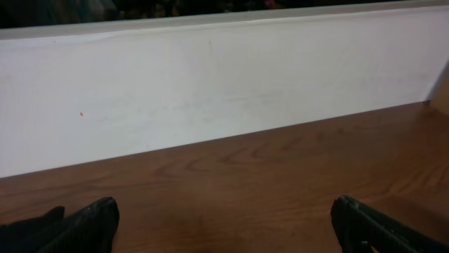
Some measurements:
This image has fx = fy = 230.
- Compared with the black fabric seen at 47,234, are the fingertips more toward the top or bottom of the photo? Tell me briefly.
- The fingertips are closer to the top edge than the black fabric seen at 47,234.
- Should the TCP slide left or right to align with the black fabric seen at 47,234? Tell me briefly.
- Measured against the claw, the black fabric seen at 47,234 lies left.
